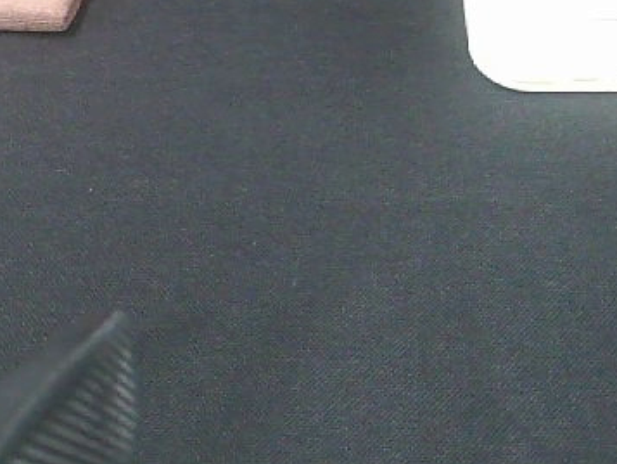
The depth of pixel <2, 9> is 499 millimetres.
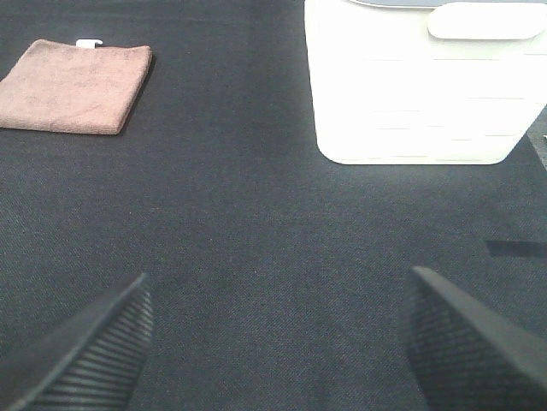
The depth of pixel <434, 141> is 434 millimetres.
